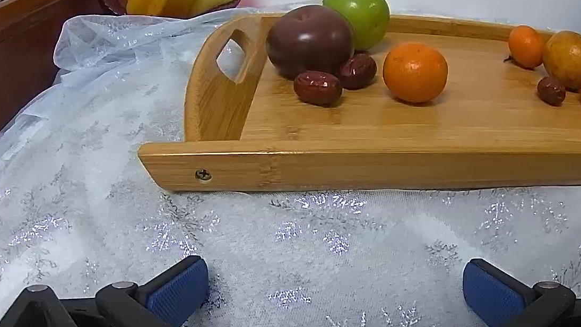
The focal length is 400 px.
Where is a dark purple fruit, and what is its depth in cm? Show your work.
Location: (312, 37)
Opposite edges: (266, 44), (353, 37)
Size in the image = √((353 − 266)² + (44 − 37)²) = 87 px
Real size ≈ 6.2 cm
Depth = focal length × real size ÷ size in the image = 400 × 6.2 ÷ 87 = 28.5 cm
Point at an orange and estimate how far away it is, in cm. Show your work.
Location: (415, 69)
Opposite edges: (382, 72), (447, 72)
Size in the image = 447 − 382 = 65 px
Real size ≈ 4.2 cm
Depth = focal length × real size ÷ size in the image = 400 × 4.2 ÷ 65 = 25.8 cm
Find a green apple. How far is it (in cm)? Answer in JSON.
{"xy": [359, 4], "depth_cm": 30.2}
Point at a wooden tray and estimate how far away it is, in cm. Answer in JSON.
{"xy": [238, 155], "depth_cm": 17.4}
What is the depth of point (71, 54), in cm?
33.7
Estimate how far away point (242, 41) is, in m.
0.316
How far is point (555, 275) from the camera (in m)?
0.154
